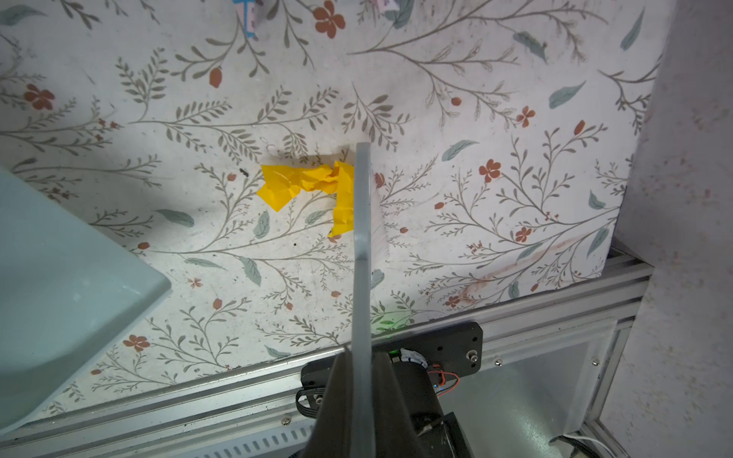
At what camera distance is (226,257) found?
0.211 meters

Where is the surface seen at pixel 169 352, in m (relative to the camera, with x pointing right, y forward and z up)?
(-0.180, 0.237, -0.112)

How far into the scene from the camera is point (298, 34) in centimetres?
16.3

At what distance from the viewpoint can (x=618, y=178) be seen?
0.799ft

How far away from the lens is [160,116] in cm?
16.7

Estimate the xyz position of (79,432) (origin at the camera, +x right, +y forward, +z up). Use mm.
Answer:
(-283, 254, -194)

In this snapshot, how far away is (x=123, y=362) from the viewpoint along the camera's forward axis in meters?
0.233

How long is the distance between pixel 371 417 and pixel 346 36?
191 mm

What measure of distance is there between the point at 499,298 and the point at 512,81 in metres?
0.198

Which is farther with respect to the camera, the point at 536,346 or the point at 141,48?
the point at 536,346

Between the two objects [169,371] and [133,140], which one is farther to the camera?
[169,371]

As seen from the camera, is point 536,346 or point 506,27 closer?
point 506,27

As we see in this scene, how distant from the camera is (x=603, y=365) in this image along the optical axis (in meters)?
0.354

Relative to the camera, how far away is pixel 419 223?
22.8cm

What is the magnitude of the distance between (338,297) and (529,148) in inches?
8.22

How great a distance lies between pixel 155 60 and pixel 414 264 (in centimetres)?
23.5

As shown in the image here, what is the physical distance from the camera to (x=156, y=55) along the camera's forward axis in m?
0.156
